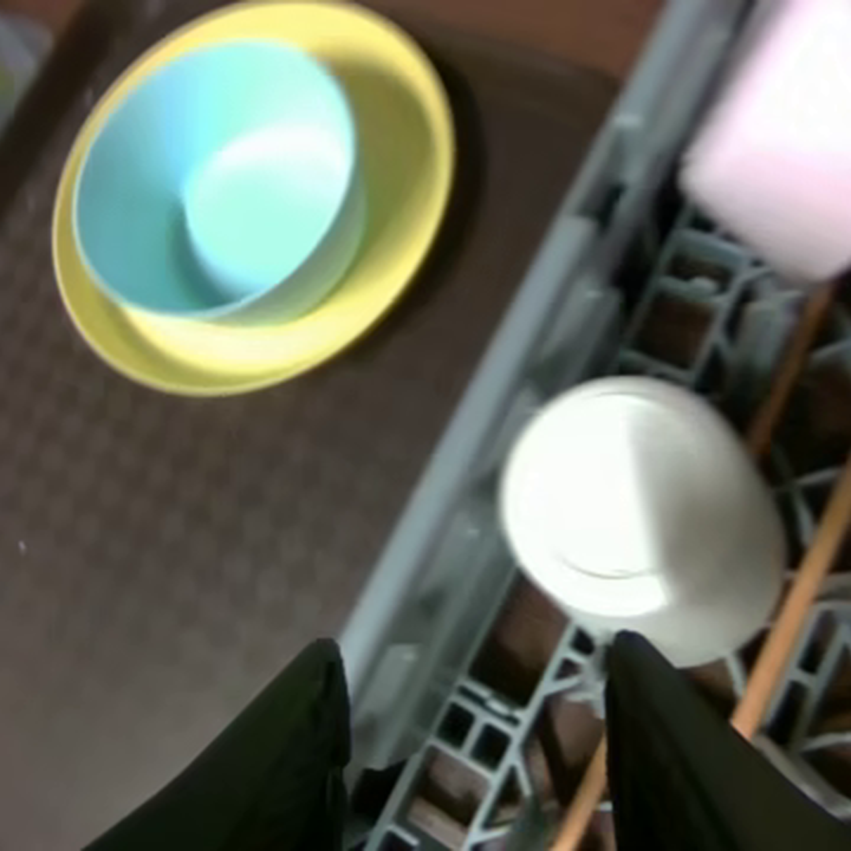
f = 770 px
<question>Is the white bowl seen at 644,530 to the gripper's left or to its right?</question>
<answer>Right, as far as I can tell.</answer>
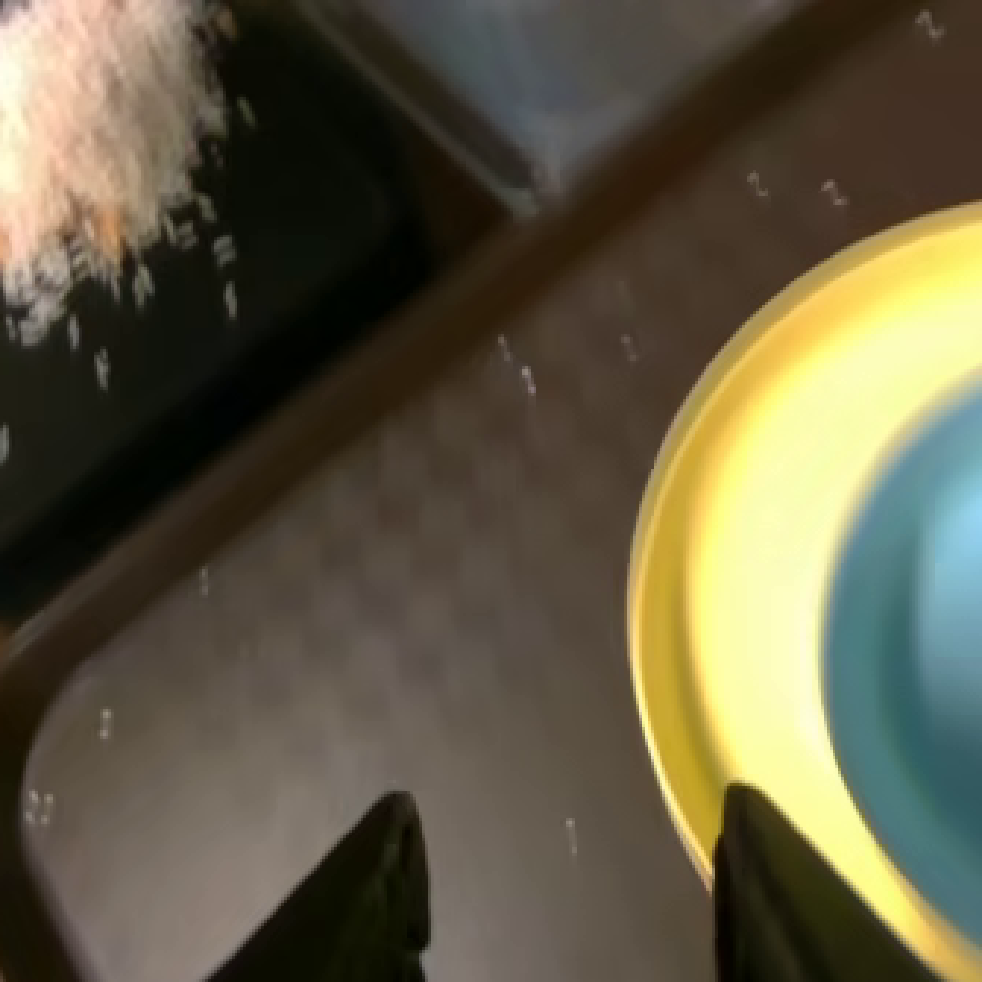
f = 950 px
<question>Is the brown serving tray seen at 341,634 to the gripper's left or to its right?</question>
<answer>Left, as far as I can tell.</answer>
